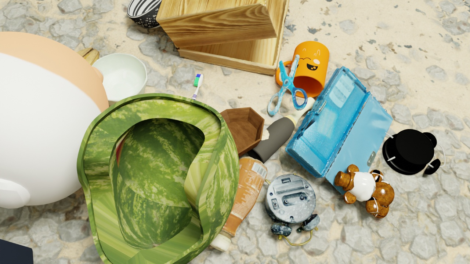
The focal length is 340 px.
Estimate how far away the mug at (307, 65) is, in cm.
73.8
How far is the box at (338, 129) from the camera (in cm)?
67.1
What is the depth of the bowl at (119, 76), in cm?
68.7
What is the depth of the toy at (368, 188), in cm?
61.7
